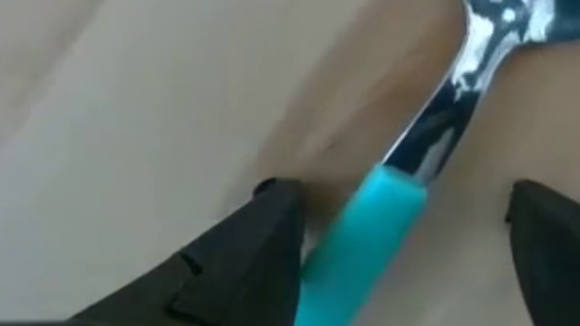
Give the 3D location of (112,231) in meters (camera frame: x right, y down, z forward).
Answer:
(-0.029, 0.011, 0.103)

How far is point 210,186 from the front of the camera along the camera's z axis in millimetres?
97

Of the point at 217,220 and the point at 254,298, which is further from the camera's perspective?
the point at 217,220

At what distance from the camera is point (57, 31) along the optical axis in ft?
0.292

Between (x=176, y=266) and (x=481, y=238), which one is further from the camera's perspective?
(x=481, y=238)

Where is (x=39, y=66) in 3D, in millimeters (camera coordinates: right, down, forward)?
(-38, -15, 92)

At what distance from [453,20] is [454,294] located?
1.90 inches

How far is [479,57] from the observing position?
0.080m

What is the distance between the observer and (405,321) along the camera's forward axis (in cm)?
10.3

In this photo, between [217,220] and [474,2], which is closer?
[474,2]

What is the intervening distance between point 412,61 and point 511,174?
25 mm

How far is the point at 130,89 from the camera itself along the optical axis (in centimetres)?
9.1

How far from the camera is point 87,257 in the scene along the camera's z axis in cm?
10.6

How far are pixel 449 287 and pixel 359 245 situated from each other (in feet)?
0.064

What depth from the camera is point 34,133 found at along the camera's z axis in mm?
97

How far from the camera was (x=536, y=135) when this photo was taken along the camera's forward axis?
0.085 meters

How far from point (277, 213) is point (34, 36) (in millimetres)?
45

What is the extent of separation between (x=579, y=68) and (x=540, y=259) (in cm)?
3.1

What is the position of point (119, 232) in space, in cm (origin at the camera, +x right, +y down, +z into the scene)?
(-2.8, 1.2, 10.3)

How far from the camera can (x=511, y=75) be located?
0.082 meters
